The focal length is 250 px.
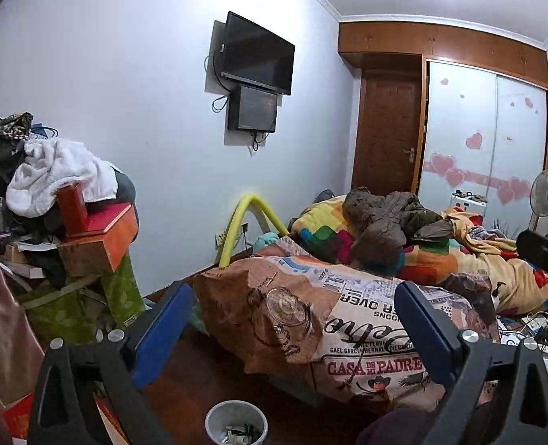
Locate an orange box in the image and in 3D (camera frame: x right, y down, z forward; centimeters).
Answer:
(107, 236), at (-40.9, 3.8, 50.5)

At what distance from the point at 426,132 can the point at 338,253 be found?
1.90 meters

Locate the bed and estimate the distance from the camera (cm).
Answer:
(293, 308), 67.0 cm

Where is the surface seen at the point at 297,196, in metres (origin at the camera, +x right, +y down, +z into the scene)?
(0.222, -0.251, 2.340)

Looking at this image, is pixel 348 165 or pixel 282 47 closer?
pixel 282 47

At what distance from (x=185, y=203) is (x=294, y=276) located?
83.6 cm

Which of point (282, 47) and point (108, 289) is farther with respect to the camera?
point (282, 47)

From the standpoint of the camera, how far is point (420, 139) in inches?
82.66

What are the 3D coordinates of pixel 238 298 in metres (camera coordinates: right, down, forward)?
(-0.111, 0.235, 0.733)

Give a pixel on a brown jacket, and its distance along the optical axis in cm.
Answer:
[393, 215], 93.6 cm

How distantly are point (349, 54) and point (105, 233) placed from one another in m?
3.00

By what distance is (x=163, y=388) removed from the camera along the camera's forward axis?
0.78 meters

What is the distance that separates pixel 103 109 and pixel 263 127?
104.1 cm

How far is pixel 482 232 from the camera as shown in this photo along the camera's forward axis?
91.7 cm

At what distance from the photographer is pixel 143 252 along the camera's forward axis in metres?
1.18

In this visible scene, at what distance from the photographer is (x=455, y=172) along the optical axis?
1.95 m

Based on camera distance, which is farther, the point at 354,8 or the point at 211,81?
the point at 354,8

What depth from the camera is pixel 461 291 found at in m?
0.72

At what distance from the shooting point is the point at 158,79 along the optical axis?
976 millimetres

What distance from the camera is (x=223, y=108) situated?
136.9cm
